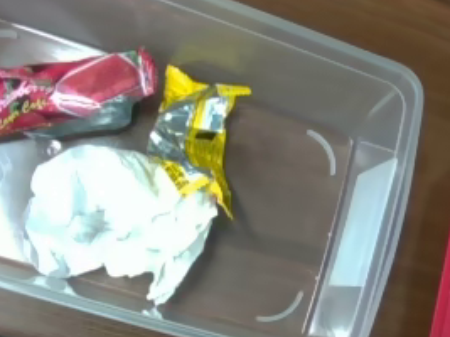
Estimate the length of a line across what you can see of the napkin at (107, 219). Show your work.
Real size: about 11.5 cm
Endpoints: (29, 202), (206, 241)
Size in the image = sqrt((206 - 29)^2 + (241 - 202)^2) = 181 px
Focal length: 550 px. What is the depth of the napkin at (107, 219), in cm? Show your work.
Distance = focal length * real size / size in the image = 550 * 11.5 / 181 = 34.9 cm
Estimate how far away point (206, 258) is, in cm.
38.8
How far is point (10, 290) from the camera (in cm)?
36.0
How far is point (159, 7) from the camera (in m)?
0.324
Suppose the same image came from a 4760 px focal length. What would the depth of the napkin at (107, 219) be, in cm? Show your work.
Distance = focal length * real size / size in the image = 4760 * 11.5 / 181 = 302.4 cm
